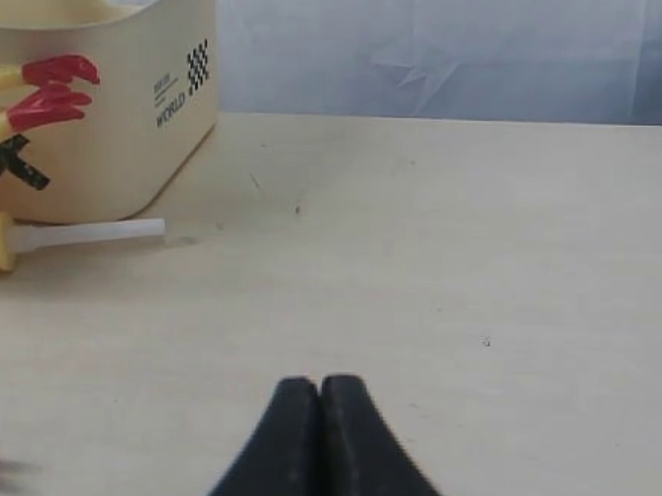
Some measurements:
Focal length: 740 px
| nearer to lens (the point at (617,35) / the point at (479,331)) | the point at (479,331) |
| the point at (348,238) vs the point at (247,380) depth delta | 11.6 cm |
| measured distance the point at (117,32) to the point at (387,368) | 25.8 cm |
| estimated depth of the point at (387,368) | 39.5 cm |
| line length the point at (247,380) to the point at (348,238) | 14.9 cm |
